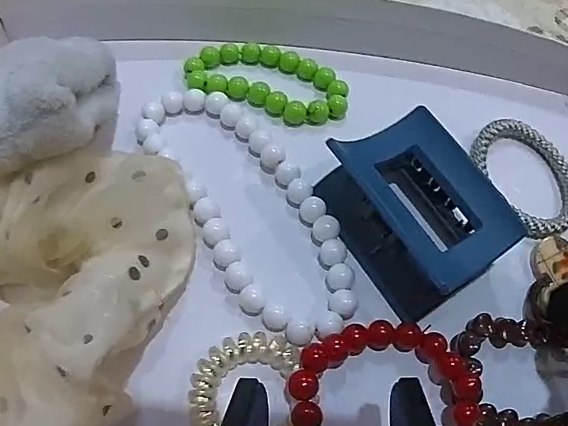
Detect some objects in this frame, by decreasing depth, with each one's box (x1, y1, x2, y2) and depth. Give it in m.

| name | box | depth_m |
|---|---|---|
| green bead bracelet | [183, 42, 349, 127] | 0.195 |
| white bead bracelet | [135, 88, 357, 347] | 0.169 |

